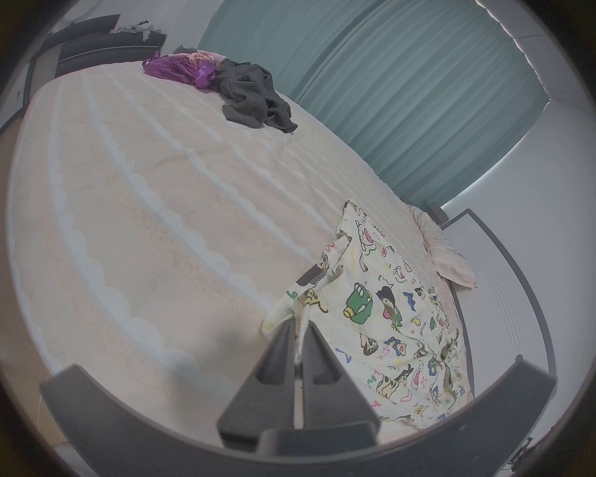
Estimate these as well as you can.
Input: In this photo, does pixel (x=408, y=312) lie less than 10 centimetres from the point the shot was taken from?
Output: No
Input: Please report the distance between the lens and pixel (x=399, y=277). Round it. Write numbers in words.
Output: Thirty-one centimetres
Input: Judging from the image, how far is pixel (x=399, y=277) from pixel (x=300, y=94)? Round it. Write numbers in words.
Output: One hundred sixty-three centimetres
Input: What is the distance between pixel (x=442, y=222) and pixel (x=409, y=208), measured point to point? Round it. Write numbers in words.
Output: Forty-six centimetres
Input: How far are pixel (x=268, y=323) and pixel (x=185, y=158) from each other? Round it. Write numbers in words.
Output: Twenty-one centimetres
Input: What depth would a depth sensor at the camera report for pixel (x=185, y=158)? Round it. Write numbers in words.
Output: Sixteen centimetres
